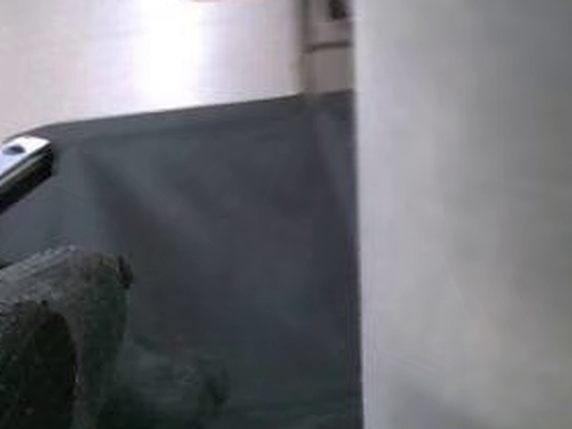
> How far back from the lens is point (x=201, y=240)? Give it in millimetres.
353
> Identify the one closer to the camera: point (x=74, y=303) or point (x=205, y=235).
point (x=74, y=303)
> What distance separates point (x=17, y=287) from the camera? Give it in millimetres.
80
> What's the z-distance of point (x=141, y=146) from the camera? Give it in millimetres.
413
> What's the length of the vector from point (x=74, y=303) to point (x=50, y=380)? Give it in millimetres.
9
